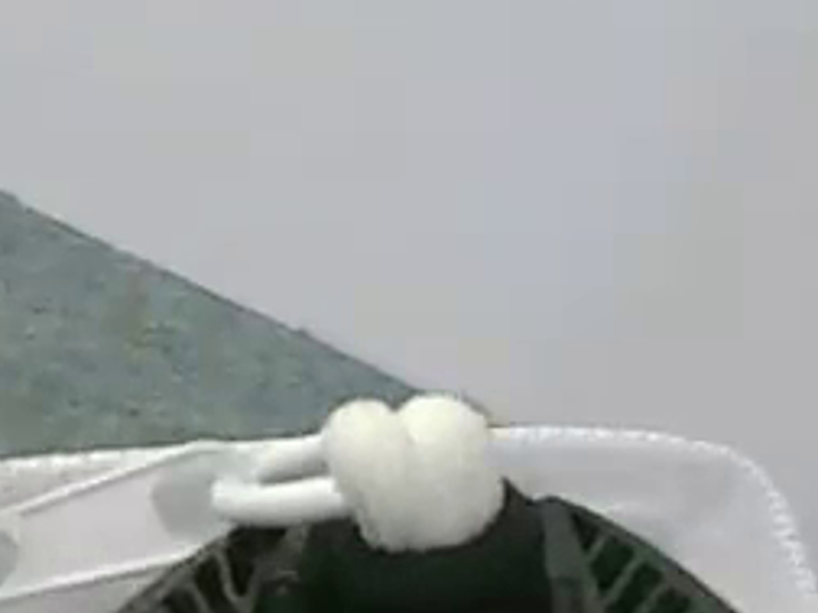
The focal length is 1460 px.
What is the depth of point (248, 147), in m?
0.561
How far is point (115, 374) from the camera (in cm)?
48.9
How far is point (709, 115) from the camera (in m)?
0.511
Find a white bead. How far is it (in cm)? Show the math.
Position in the image: (410, 468)
Edges: (337, 478), (496, 469)
Size in pixels = √((496 - 337)² + (478 - 469)²) = 159 px
Real size ≈ 1.4 cm
Distance from the camera = focal length × real size / size in pixels = 1460 × 1.4 / 159 = 12.9 cm
